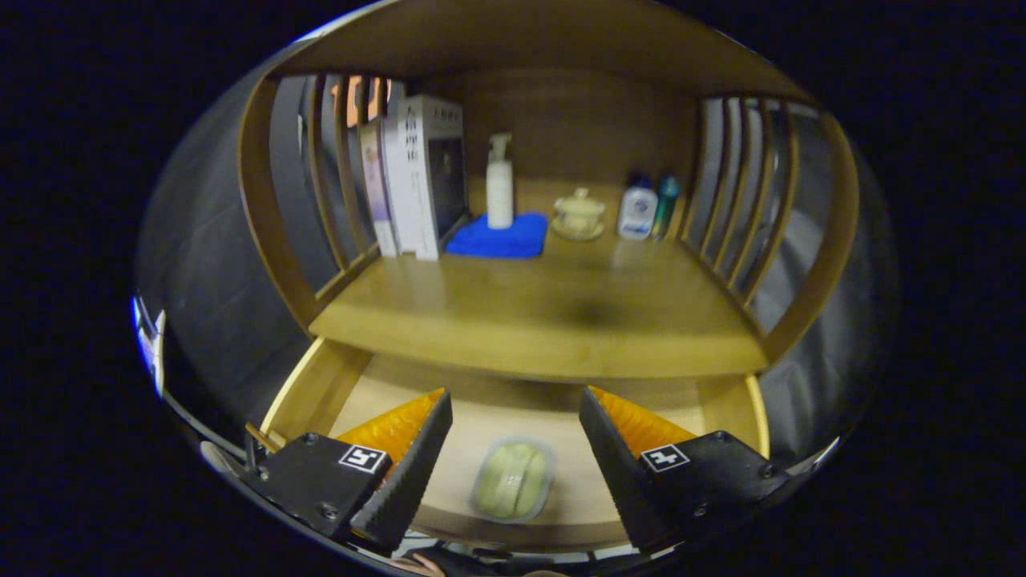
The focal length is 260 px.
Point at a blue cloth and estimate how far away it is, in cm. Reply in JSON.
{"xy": [497, 237], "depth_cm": 34.9}
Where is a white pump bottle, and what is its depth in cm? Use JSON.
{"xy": [499, 183], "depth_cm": 39.0}
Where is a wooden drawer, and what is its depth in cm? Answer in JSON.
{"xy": [317, 393], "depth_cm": 20.7}
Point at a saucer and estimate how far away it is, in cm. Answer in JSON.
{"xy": [579, 236], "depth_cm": 38.6}
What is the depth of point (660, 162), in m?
0.359
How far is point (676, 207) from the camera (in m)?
0.408
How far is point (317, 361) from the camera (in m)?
0.216
